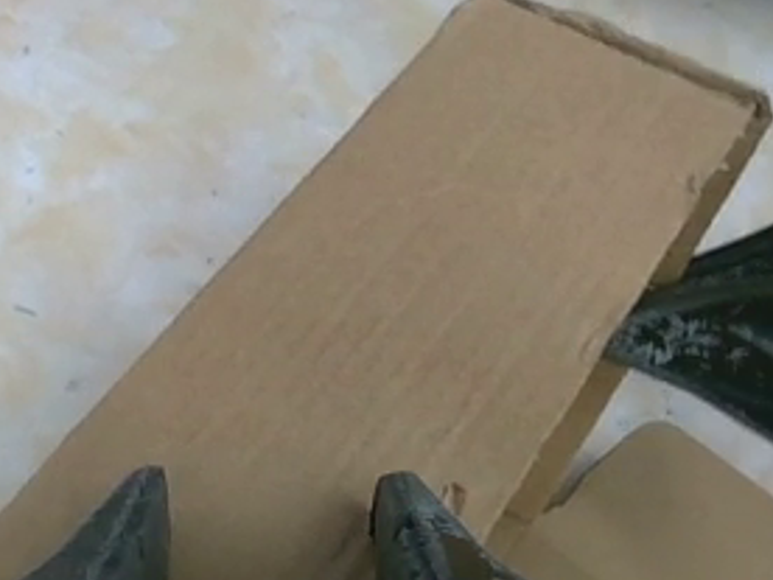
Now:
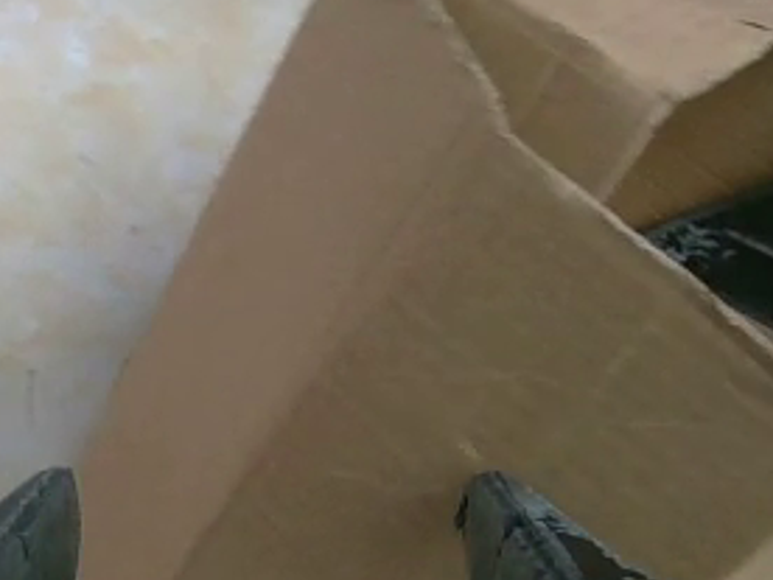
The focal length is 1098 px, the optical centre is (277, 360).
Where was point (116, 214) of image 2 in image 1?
[53, 370]
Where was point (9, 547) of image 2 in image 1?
on the gripper
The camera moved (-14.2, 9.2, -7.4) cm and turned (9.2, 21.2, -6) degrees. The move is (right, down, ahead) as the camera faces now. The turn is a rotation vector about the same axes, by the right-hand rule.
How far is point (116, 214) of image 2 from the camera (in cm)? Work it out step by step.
Match in image 1: (53, 370)
Lens distortion: small
Without the rotation = (53, 370) rotated by (-9.2, -21.2, 6) degrees = (-446, 514)
Disparity in x = -446 - 116 = -562 px
Pixels from centre = -446 - 277 = -723 px
Depth = (focal length · move right - pixels from centre · move ahead) / disparity = (1098 · (-14.2) - (-723) · (-7.4)) / (-562) = (-15591.6 - 5350.2) / (-562) = -20941.8 / (-562) = 37.3 cm
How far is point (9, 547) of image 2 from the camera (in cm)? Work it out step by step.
Match in image 1: it moves with the camera, so can't triangulate
Depth ≈ 11.5 cm
